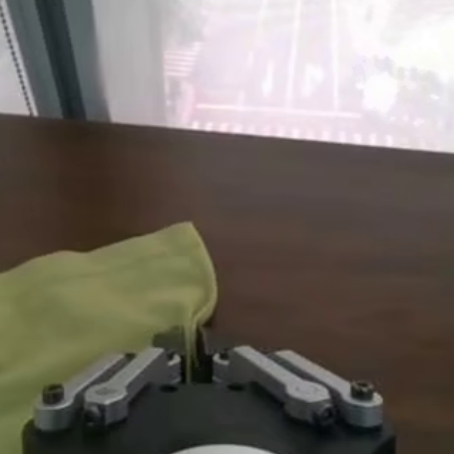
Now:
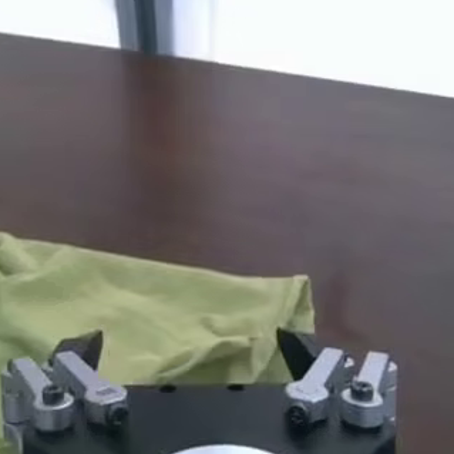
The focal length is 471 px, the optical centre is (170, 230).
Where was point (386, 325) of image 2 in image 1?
out of view
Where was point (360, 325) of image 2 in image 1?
out of view
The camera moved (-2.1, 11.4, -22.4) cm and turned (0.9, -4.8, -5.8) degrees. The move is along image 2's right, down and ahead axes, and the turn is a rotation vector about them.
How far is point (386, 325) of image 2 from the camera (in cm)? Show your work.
In image 1: out of view, so can't triangulate
Estimated depth ≈ 32.6 cm
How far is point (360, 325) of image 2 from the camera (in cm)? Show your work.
In image 1: out of view, so can't triangulate
Estimated depth ≈ 32.7 cm
